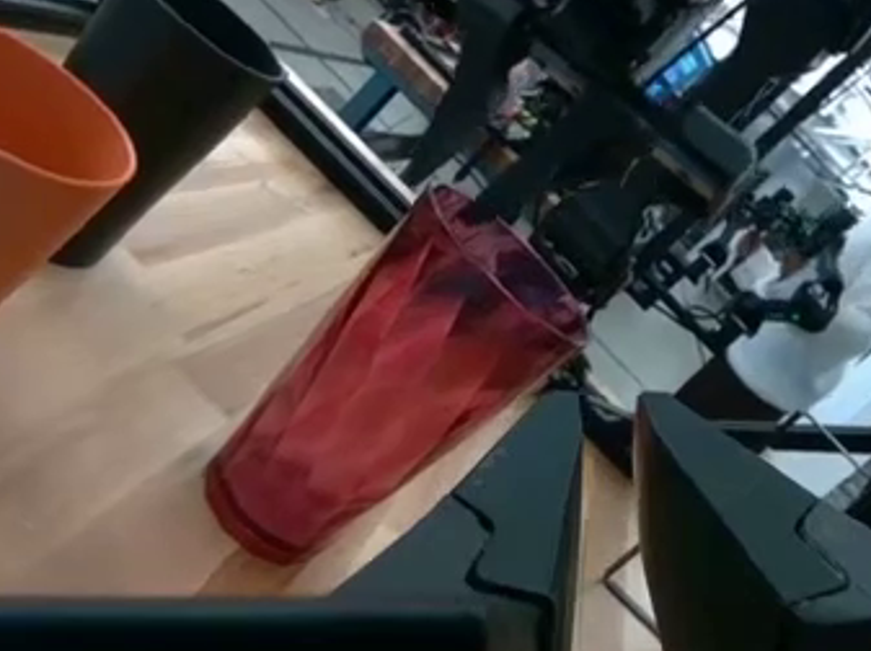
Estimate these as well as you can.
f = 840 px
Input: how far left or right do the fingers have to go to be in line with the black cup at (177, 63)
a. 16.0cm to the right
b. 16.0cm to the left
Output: b.
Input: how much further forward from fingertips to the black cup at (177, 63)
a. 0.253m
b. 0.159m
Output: a.
